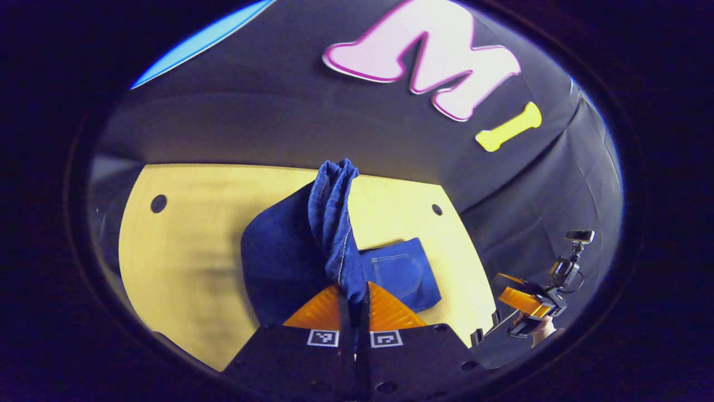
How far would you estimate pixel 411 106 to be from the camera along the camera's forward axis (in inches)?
11.18

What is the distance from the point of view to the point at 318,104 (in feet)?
0.812

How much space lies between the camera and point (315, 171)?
464 mm

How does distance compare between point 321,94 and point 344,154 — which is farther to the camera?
point 344,154

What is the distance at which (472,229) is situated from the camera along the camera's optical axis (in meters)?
0.830

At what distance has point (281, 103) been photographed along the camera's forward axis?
0.729 ft

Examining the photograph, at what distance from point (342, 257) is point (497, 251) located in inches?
38.34

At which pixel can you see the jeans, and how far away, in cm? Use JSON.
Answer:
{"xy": [334, 223], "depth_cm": 12.8}

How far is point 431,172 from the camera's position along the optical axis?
0.573 m

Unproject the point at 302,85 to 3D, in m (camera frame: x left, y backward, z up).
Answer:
(0.080, -0.200, 0.199)

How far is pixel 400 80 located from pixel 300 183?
0.341 metres

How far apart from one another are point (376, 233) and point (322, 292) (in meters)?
0.331

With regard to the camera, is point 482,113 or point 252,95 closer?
point 252,95

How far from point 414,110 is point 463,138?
21.3cm

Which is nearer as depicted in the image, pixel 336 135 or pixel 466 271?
pixel 336 135

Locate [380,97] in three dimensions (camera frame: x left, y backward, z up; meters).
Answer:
(-0.042, -0.256, 0.208)

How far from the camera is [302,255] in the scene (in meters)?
0.141

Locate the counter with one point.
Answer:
(184, 250)

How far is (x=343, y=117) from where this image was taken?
0.289 meters
